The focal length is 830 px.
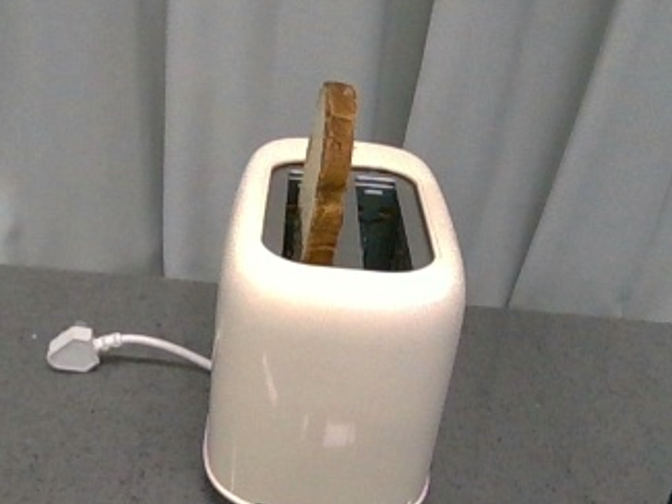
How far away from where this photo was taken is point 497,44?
2.128ft

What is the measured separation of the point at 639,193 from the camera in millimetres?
695

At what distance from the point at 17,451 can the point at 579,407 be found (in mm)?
403

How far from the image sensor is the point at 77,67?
657 mm

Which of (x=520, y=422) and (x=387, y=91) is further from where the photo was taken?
(x=387, y=91)

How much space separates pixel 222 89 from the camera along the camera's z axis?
667mm

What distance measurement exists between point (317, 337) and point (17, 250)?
0.43m

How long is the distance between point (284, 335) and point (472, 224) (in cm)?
34.6

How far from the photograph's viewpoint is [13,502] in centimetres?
45.9

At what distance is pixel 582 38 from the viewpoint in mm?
661

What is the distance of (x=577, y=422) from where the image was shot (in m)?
0.61

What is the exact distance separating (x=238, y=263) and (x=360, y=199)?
0.14 metres

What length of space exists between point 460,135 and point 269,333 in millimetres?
323

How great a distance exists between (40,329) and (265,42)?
0.929ft

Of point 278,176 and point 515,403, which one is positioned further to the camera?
point 515,403

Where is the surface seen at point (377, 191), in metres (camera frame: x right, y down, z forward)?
(0.024, -0.037, 0.536)

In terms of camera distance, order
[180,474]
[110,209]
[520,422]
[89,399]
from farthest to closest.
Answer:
[110,209]
[520,422]
[89,399]
[180,474]

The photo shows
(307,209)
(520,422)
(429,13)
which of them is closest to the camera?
(307,209)

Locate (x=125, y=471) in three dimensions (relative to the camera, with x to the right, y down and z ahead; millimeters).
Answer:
(-132, 138, 495)

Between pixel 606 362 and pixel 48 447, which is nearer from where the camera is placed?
pixel 48 447

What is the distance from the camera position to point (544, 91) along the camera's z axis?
0.68m

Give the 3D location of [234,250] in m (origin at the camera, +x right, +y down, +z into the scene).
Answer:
(-0.054, 0.000, 0.435)

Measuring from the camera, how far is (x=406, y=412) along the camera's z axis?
0.43 meters
